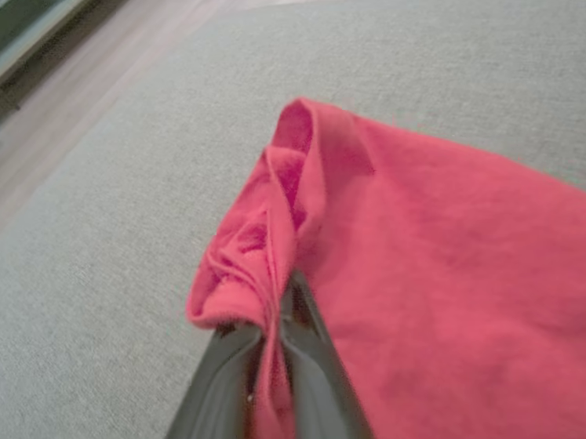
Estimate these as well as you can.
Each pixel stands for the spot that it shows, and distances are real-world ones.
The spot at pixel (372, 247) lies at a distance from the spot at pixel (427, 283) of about 2.7 cm.
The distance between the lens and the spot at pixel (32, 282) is 30.6 cm.
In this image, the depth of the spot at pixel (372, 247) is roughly 16.0 cm.
